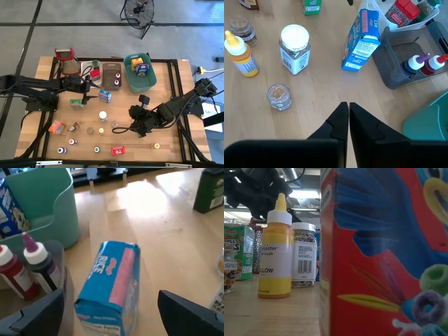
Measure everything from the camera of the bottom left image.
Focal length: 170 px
Q1. How far is the blue box located at <110, 297> in front of your fingers, counting only the direction they point (inches)?
A1. approx. 0.5in

